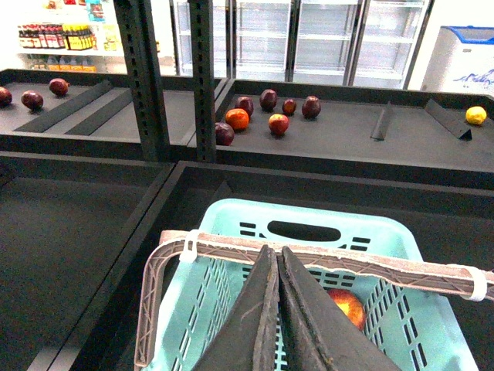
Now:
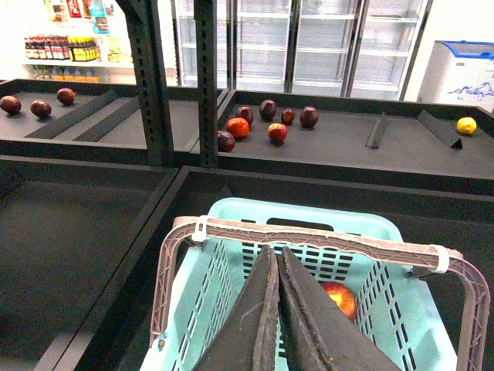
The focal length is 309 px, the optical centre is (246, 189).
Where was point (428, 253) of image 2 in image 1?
[460, 278]
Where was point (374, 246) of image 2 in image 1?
[396, 269]
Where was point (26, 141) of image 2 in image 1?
[15, 134]
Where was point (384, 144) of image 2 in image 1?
[390, 136]
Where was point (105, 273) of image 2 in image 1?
[94, 281]
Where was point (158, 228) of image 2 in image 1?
[152, 229]
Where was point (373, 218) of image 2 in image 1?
[385, 221]
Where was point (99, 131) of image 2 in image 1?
[93, 124]
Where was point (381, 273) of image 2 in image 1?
hidden
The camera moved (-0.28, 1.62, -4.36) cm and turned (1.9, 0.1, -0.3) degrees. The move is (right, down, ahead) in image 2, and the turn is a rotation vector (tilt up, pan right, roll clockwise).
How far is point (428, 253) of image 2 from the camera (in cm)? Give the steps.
Same point in image 1: (460, 278)
Lens distortion: small
Corrected for the turn = (460, 278) rotated by (-1.9, -0.1, 0.3) degrees = (461, 290)
Parallax in y = 290 - 253 = 37 px
Pixels from centre = 290 - 189 = 101 px
Depth = (focal length * move down - pixels from centre * move ahead) / parallax = (309 * 1.62 - 101 * (-4.36)) / 37 = (500.58 - (-440.36)) / 37 = 940.94 / 37 = 25.4 cm
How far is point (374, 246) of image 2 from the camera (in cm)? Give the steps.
Same point in image 1: (396, 269)
Lens distortion: small
Corrected for the turn = (396, 269) rotated by (-1.9, -0.1, 0.3) degrees = (396, 281)
Parallax in y = 281 - 246 = 35 px
Pixels from centre = 281 - 189 = 92 px
Depth = (focal length * move down - pixels from centre * move ahead) / parallax = (309 * 1.62 - 92 * (-4.36)) / 35 = (500.58 - (-401.12)) / 35 = 901.7 / 35 = 25.8 cm
